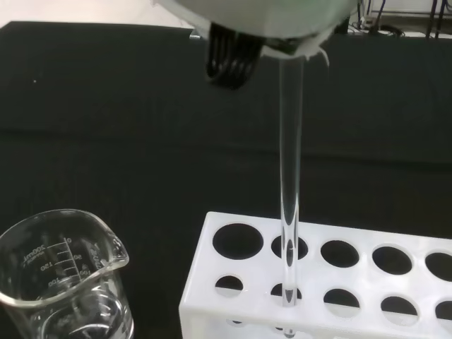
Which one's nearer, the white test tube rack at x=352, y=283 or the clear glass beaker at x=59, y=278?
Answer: the white test tube rack
